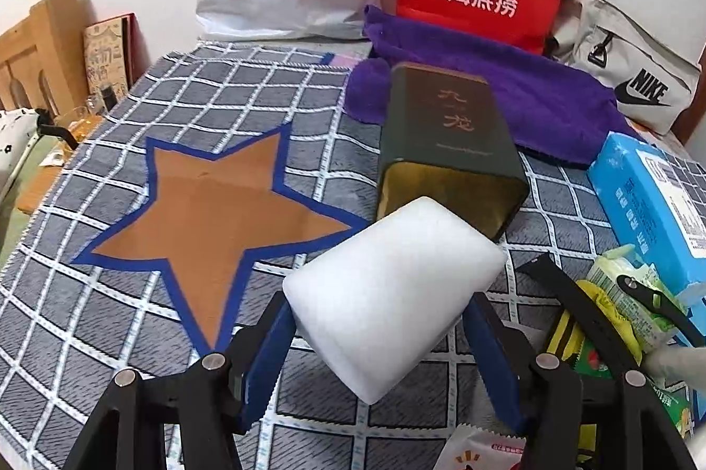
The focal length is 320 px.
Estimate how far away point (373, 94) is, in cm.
25.3
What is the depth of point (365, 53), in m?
0.368
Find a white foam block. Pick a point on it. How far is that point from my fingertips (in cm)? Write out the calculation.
Where the fingertips would meet: pixel (379, 299), depth ≈ 13.1 cm
White foam block: pixel (393, 300), depth ≈ 10.0 cm
Forward = object depth − fingertip depth = 10.0 − 13.1 = -3.1 cm
Right of the fingertips ≈ 0.5 cm
Down from the fingertips ≈ -0.8 cm
Total distance = √(forward² + right² + down²) = √((-3.1)² + 0.5² + (-0.8)²) = 3.2 cm
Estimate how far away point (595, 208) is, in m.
0.247
